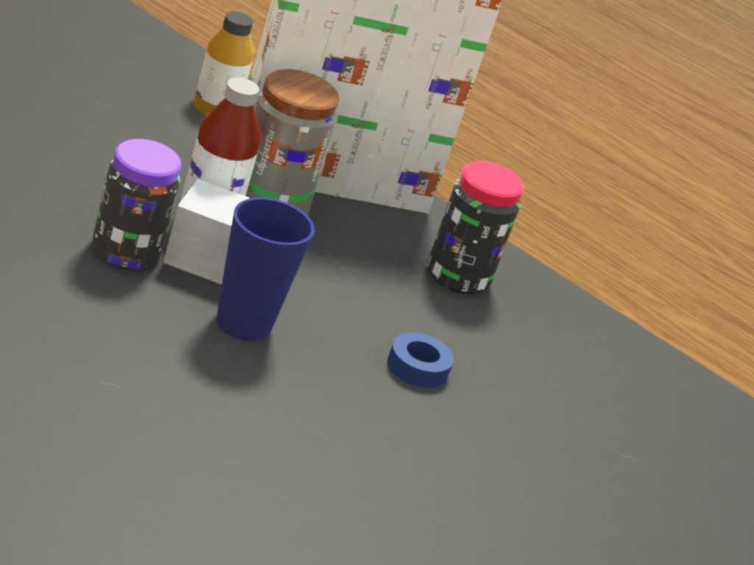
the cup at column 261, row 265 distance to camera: 5 feet
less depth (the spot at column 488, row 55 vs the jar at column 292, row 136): the jar at column 292, row 136
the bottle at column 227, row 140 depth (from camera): 6 feet
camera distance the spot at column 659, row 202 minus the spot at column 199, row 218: 7 feet
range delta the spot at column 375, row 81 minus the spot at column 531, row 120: -7 feet
